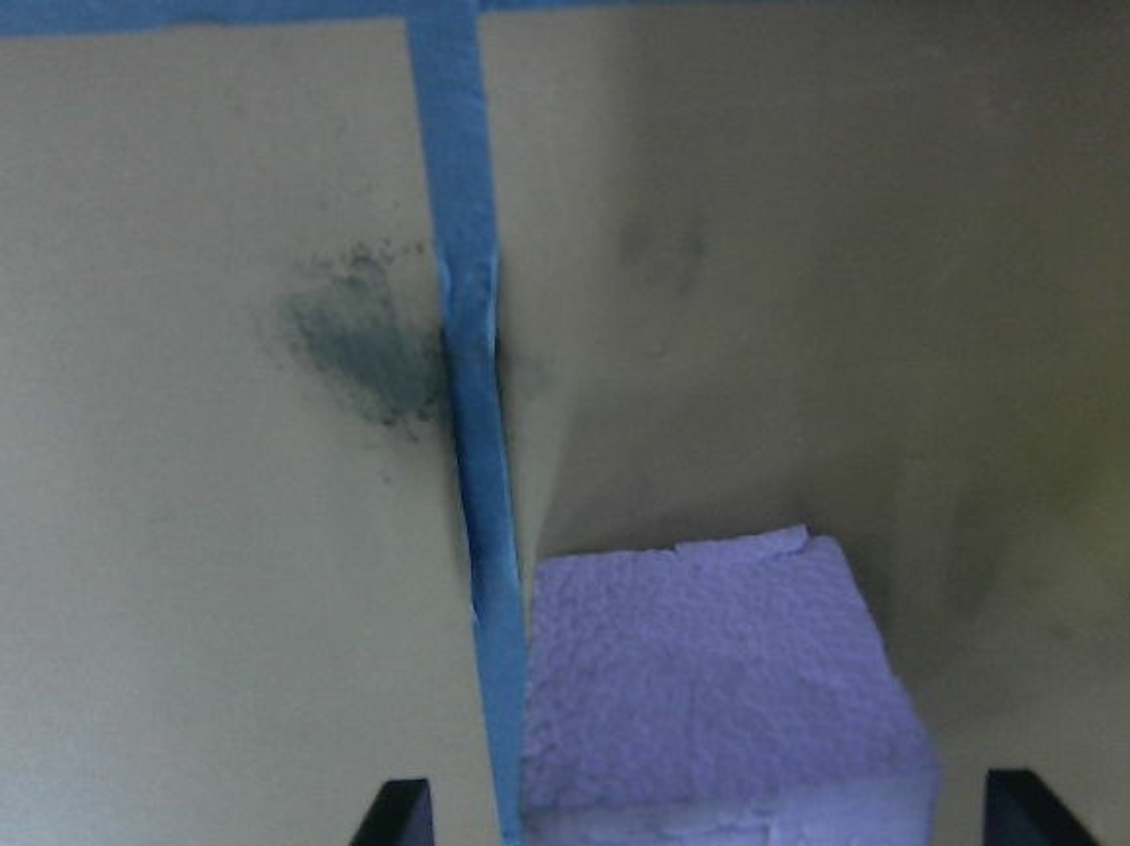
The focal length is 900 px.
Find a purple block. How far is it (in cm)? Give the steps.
Position in the image: (732, 770)
Edge pixels: (526, 732), (923, 732)
Apparent size = 923 - 526 = 397 px
Actual size ≈ 5.6 cm
Distance from the camera = focal length · actual size / apparent size = 900 · 5.6 / 397 = 12.7 cm
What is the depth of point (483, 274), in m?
0.147
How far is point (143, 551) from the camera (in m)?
0.167
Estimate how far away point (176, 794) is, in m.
0.196
